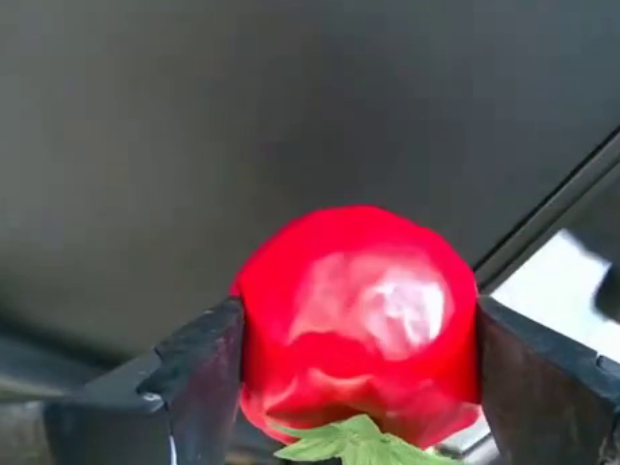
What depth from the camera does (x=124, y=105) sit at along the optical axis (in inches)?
5.74

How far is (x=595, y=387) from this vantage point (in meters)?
0.061

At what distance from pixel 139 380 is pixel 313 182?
0.119 metres

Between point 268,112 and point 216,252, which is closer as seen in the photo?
point 268,112

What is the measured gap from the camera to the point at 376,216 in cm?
9.7

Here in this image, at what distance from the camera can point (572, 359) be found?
6.9 cm

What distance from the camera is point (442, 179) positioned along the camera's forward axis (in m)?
0.180

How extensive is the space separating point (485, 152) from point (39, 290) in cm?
19.6

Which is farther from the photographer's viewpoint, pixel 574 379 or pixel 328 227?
pixel 328 227

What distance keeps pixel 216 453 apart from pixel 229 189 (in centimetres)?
10.6

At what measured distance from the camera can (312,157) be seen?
166mm

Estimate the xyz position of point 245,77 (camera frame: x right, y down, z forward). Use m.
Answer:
(-0.021, -0.052, 0.146)

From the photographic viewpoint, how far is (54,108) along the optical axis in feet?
0.469

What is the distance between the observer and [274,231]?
7.21 inches

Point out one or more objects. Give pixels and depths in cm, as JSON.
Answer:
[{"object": "red fruit", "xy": [356, 326], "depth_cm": 8.4}]

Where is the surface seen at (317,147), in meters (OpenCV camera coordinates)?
(0.003, -0.032, 0.164)
